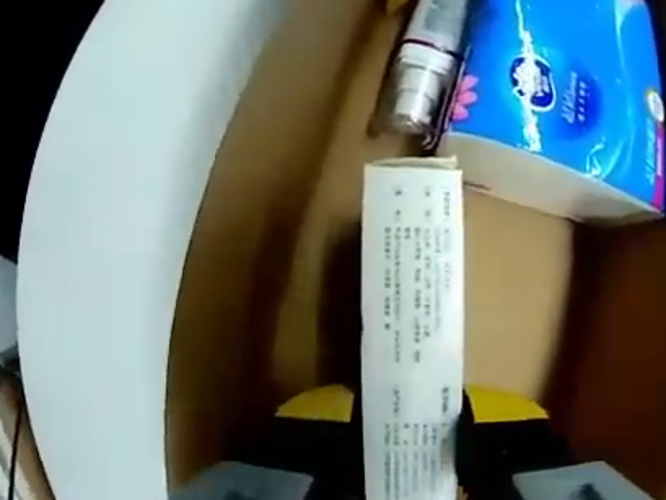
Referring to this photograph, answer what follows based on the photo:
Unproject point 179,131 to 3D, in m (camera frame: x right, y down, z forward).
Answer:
(-0.089, -0.064, 0.173)

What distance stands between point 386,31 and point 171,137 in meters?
0.134

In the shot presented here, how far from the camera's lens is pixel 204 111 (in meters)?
0.172

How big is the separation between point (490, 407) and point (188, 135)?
0.187 meters

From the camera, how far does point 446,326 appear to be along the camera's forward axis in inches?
3.26

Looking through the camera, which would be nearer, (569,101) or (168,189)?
(569,101)

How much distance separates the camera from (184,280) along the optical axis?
0.238ft

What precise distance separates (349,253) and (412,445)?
92mm

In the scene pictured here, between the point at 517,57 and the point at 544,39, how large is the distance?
0.018m

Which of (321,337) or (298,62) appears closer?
(298,62)

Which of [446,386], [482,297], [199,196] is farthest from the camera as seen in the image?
[199,196]

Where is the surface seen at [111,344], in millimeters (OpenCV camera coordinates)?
(-136, 57, 171)

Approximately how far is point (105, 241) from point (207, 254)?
0.144 metres

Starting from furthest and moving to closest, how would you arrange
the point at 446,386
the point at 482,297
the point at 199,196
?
the point at 199,196, the point at 482,297, the point at 446,386

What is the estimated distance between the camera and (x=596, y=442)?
97mm

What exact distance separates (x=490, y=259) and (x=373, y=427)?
10.0 cm

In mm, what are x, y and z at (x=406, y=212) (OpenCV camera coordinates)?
(19, -10, 86)

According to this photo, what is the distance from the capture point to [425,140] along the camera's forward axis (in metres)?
0.144

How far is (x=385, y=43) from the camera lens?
16.0 cm

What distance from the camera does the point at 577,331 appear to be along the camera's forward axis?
0.138m

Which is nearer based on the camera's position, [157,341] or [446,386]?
[446,386]

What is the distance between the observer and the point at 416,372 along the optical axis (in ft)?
0.274

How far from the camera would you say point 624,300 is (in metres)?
0.108
